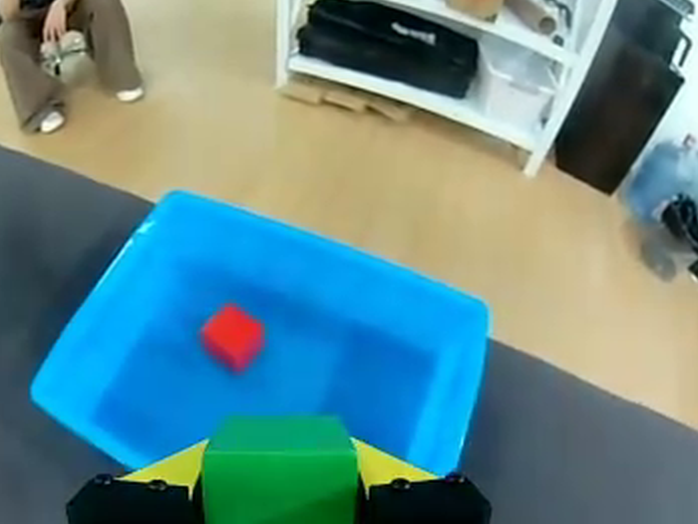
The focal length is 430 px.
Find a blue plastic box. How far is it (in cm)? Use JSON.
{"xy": [378, 346], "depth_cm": 30.2}
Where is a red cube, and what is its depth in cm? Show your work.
Pixel: (229, 336)
Edge pixels: (208, 319), (256, 353)
Size in the image = √((256 - 208)² + (353 - 319)²) = 59 px
Real size ≈ 3.8 cm
Depth = focal length · real size / size in the image = 430 · 3.8 / 59 = 27.7 cm
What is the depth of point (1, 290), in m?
0.317
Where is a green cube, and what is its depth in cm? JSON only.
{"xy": [279, 476], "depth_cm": 9.2}
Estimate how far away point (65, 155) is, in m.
1.475
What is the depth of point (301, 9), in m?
1.505
